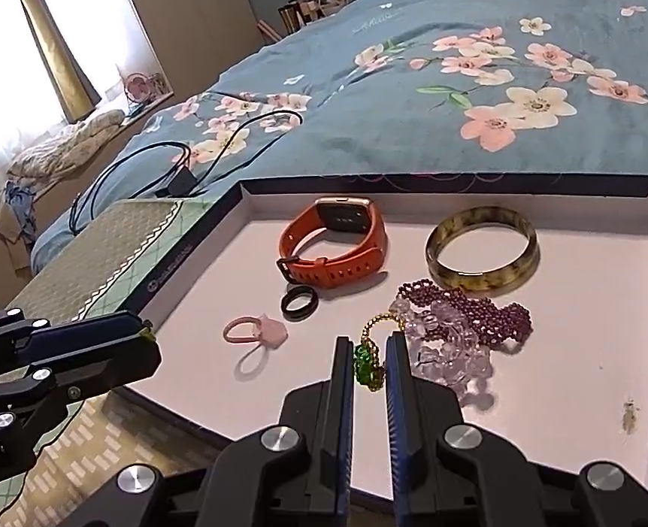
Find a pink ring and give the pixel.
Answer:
(255,334)

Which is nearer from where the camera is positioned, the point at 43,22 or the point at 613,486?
the point at 613,486

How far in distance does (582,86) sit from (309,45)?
887 millimetres

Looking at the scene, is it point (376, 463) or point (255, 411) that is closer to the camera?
point (376, 463)

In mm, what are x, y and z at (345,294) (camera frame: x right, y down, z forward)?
(12, 17, 261)

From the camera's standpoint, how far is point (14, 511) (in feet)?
0.695

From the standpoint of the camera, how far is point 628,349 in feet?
0.546

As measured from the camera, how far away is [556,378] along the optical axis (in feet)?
0.567

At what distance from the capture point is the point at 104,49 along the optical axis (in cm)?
229.1

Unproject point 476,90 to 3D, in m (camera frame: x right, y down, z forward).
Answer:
(0.186, -0.214, 0.522)

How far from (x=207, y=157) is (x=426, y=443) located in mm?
815

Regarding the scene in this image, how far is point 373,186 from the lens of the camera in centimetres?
29.6

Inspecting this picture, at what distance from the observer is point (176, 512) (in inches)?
2.77

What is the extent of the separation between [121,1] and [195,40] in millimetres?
520

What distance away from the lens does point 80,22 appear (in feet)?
6.938

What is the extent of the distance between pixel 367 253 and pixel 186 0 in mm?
2667

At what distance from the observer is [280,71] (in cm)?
114.0

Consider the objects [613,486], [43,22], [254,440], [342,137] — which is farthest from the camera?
[43,22]
